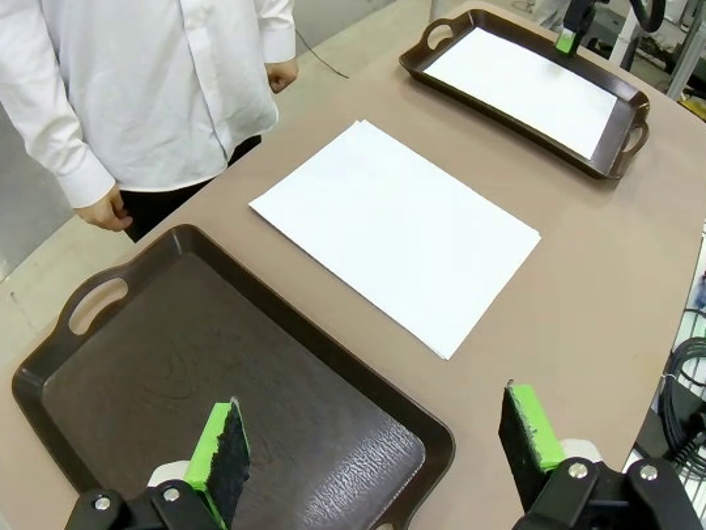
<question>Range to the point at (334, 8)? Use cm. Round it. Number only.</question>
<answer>229</answer>
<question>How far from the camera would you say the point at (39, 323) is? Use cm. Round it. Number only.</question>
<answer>131</answer>
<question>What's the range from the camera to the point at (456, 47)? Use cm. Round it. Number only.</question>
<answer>77</answer>
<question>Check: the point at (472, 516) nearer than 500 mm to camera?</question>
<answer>yes</answer>
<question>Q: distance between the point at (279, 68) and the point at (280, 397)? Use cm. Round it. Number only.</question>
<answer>57</answer>
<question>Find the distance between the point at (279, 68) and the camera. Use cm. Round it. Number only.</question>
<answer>76</answer>
